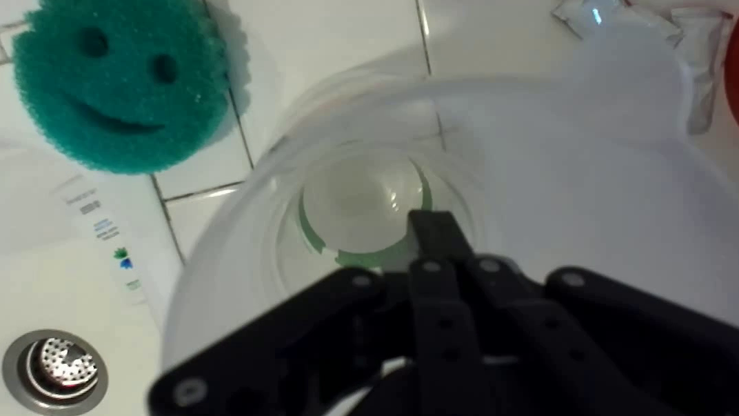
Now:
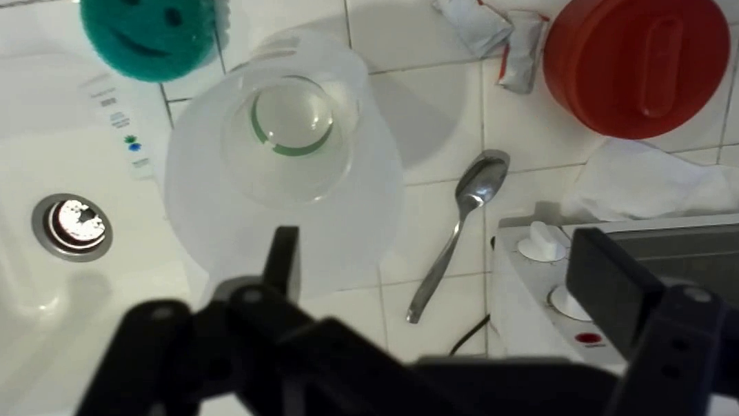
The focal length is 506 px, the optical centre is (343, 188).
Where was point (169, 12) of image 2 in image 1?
[157, 61]
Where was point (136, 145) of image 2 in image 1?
[128, 260]
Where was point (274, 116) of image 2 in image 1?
[330, 209]
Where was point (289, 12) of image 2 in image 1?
[339, 49]
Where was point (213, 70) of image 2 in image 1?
[230, 147]
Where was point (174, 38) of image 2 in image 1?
[166, 102]
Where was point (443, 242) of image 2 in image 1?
hidden
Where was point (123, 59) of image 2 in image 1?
[89, 143]
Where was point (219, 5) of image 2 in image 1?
[233, 50]
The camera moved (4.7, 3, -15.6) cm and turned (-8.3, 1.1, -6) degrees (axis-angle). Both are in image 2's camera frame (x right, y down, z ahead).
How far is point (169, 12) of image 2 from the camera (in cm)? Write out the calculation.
In image 1: (157, 61)
Lens distortion: small
With the camera's turn undone = (157, 61) rotated by (8.3, -1.1, 6) degrees = (155, -42)
Disparity in y = -42 - 12 = -54 px
Pixels from centre = -42 - 188 = -230 px
Depth = (focal length · move down - pixels from centre · move ahead) / disparity = (506 · 3 - (-230) · (-15.6)) / (-54) = (1518 - 3588) / (-54) = -2070 / (-54) = 38.3 cm
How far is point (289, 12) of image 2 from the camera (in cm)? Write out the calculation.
In image 1: (339, 49)
Lens distortion: small
With the camera's turn undone = (339, 49) rotated by (8.3, -1.1, 6) degrees = (348, -34)
Disparity in x = 348 - 289 = 59 px
Pixels from centre = 348 - 343 = 5 px
Depth = (focal length · move right - pixels from centre · move ahead) / disparity = (506 · 4.7 - 5 · (-15.6)) / 59 = (2378.2 - (-78)) / 59 = 2456.2 / 59 = 41.6 cm
